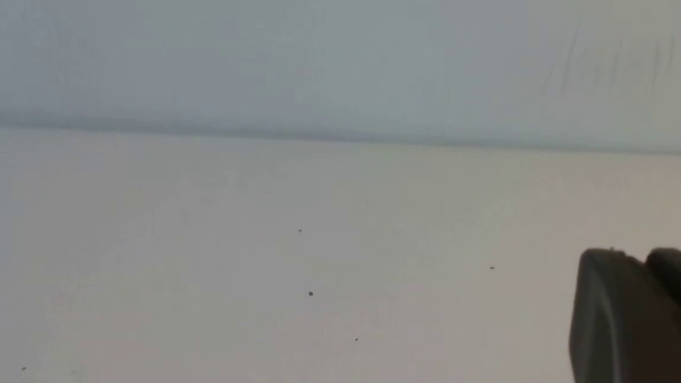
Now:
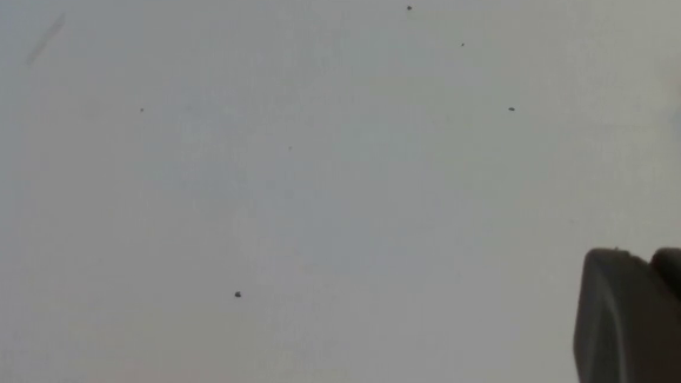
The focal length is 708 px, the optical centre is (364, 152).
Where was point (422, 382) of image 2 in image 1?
out of view
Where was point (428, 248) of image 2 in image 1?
out of view
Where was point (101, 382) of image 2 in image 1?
out of view
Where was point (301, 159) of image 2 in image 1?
out of view
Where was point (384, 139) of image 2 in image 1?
out of view
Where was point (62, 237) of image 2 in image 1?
out of view
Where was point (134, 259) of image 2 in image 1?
out of view
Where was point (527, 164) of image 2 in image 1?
out of view
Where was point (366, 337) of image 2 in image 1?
out of view
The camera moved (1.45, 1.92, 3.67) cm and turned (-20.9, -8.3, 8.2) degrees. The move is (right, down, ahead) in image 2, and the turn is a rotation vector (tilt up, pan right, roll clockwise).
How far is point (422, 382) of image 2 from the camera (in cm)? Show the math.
Same point in image 1: out of view, so can't triangulate
Depth ≈ 27.2 cm
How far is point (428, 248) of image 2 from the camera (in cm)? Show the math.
Same point in image 1: out of view, so can't triangulate
Depth ≈ 31.5 cm
